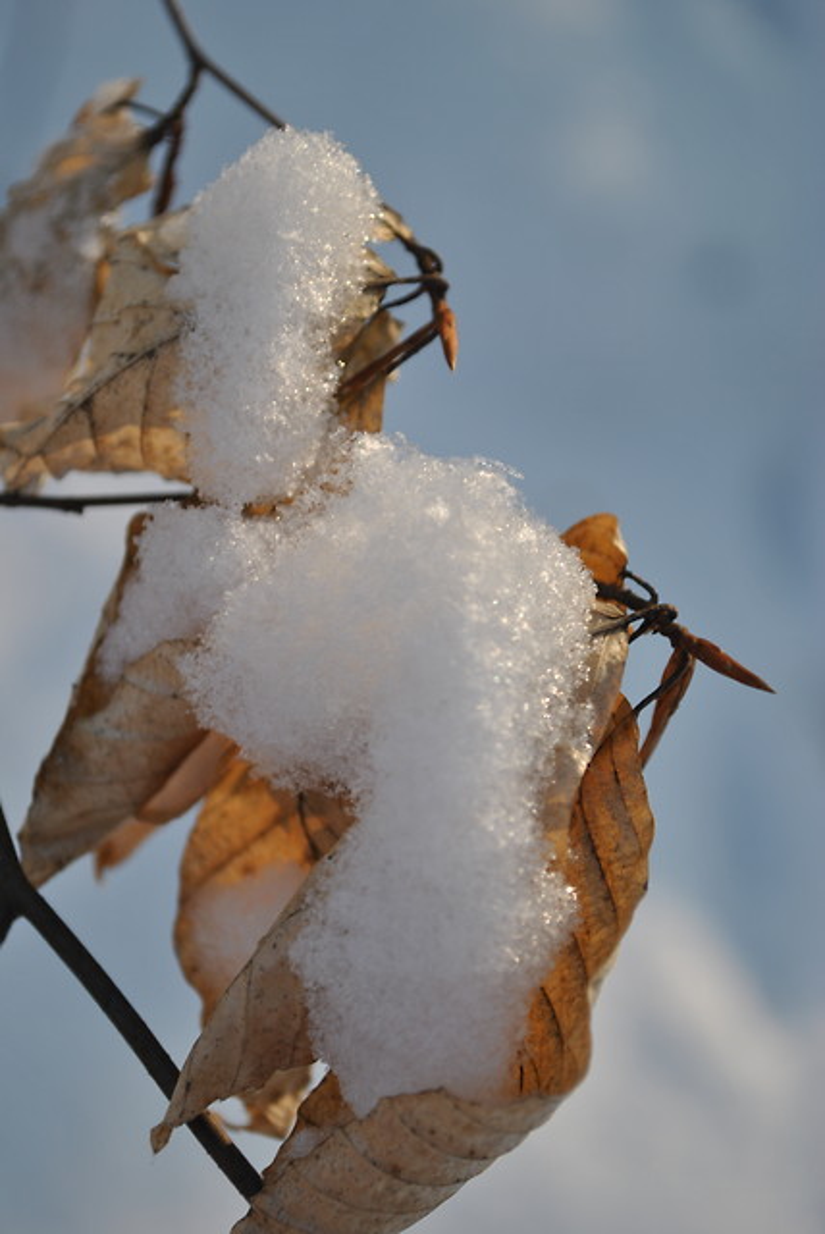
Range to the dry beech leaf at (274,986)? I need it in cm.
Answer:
16.1 centimeters
